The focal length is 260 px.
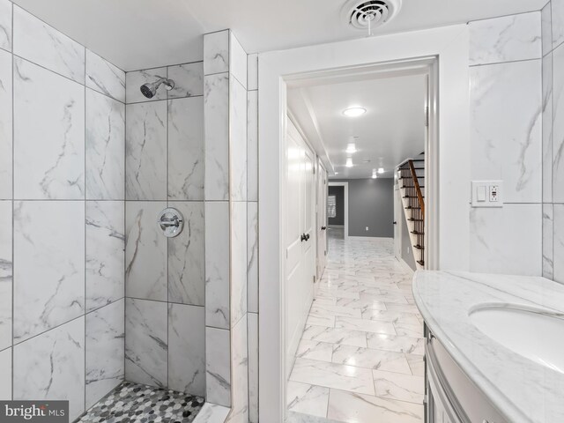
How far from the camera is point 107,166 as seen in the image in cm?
153

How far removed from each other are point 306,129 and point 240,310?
198 cm

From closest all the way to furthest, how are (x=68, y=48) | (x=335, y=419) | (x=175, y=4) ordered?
1. (x=175, y=4)
2. (x=68, y=48)
3. (x=335, y=419)

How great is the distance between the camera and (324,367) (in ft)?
6.78

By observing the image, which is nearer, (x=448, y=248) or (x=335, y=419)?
(x=448, y=248)

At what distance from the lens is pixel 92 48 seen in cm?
139

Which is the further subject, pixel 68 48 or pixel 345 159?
pixel 345 159

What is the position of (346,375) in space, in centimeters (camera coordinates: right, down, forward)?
(49, 124, 196)

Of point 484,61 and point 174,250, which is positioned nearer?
point 484,61

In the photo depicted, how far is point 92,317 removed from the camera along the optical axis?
1.44 meters

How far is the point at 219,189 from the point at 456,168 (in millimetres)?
1099

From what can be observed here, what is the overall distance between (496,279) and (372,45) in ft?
3.86

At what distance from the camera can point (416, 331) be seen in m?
2.59

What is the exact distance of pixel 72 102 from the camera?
1327 millimetres

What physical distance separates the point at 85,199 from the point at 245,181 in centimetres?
87

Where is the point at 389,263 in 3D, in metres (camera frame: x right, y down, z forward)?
(2.24, 1.10, 5.45)

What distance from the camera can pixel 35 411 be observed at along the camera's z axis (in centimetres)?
115

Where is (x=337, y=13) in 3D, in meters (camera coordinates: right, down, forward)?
(0.24, -0.84, 1.11)

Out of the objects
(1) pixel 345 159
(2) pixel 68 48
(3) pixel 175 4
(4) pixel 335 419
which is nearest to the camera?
(3) pixel 175 4

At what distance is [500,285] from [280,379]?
1.12 m

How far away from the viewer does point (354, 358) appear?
217 centimetres

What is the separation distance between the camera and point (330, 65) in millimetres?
1307

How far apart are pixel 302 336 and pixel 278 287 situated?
1.41 meters
